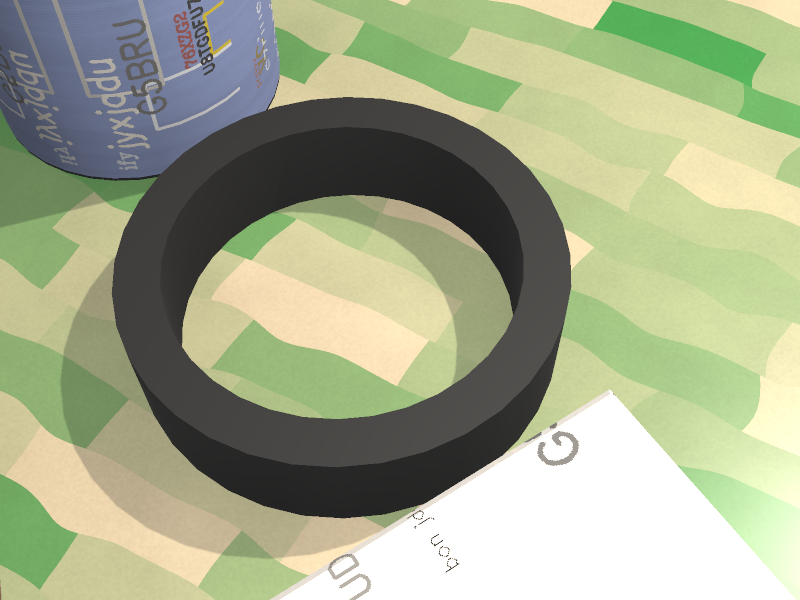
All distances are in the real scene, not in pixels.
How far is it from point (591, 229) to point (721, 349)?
0.04 metres

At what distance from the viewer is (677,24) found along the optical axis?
0.938ft

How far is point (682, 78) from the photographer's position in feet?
0.90

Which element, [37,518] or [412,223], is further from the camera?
[412,223]

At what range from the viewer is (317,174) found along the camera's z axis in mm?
243

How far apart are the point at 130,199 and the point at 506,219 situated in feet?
0.32

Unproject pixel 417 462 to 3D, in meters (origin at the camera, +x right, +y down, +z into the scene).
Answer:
(0.003, 0.030, 0.186)

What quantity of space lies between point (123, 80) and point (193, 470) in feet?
0.29

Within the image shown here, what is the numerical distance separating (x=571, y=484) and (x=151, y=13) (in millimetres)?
153

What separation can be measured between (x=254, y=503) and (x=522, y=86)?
137 mm

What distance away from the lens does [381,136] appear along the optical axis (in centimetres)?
23.2

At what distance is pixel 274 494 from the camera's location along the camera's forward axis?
0.645 feet

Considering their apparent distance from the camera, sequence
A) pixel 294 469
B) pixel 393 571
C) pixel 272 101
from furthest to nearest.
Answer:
pixel 272 101, pixel 294 469, pixel 393 571

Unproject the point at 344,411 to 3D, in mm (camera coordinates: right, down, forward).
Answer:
(-12, 24, 216)

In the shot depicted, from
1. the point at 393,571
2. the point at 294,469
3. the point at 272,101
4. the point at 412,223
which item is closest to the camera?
the point at 393,571

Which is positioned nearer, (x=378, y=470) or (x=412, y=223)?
(x=378, y=470)

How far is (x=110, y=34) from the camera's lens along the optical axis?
0.21 meters

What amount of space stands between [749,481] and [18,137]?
192mm

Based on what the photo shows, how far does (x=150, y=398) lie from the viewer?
0.20 metres

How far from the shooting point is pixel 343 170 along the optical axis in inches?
9.56

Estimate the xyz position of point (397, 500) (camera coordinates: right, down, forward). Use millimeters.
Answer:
(-1, 40, 198)

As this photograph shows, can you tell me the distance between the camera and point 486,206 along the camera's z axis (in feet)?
0.75
